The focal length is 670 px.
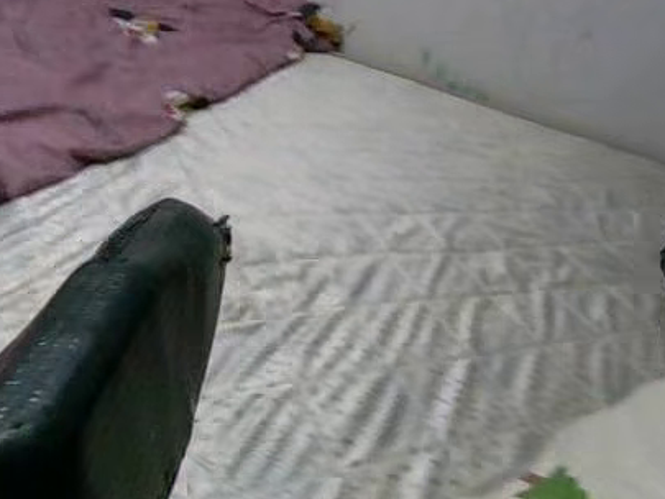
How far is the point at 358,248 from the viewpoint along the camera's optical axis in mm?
829

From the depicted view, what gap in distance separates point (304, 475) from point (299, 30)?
1107mm

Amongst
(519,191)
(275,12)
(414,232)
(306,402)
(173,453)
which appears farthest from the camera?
(275,12)

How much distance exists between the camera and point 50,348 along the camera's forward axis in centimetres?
6.4

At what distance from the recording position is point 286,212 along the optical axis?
2.855 ft

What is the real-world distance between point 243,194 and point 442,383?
38.2 cm

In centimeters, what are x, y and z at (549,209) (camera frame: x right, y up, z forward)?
(34.1, 6.2, 102.3)

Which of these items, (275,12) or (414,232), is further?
(275,12)

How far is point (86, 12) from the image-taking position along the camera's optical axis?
1.283 metres

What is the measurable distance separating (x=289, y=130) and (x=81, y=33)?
437mm

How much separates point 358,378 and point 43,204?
1.380ft

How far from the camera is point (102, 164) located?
0.886 meters

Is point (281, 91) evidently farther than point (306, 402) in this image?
Yes

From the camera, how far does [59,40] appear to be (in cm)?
117.2

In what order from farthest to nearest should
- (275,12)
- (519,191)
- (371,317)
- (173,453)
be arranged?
(275,12), (519,191), (371,317), (173,453)

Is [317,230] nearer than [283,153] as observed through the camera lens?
Yes

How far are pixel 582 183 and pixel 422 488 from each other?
2.502ft

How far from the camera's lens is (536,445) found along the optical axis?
605 millimetres

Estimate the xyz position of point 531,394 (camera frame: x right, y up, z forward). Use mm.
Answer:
(199, -146, 660)

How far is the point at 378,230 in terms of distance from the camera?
2.860 feet

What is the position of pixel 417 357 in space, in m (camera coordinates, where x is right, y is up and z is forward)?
(0.087, -0.109, 0.676)

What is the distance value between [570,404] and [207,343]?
634 millimetres

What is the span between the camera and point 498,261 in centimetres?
86.5
